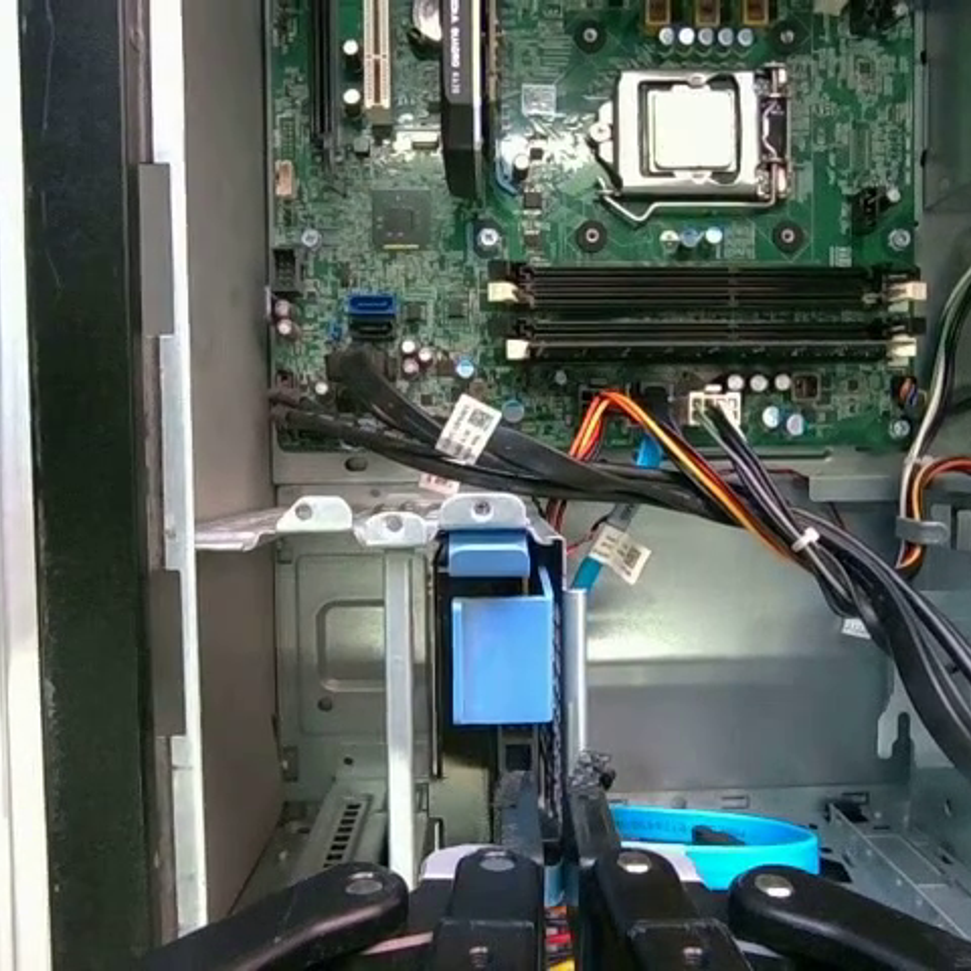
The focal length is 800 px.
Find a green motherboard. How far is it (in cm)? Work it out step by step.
Position in the image: (369, 221)
Opposite edges: (272, 225), (913, 225)
Apparent span = 913 - 272 = 641 px
Actual span ~ 24.3 cm
Depth = focal length * actual span / apparent span = 800 * 24.3 / 641 = 30.3 cm
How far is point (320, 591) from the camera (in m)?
0.317
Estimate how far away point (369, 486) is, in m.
0.314
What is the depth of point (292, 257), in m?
0.292
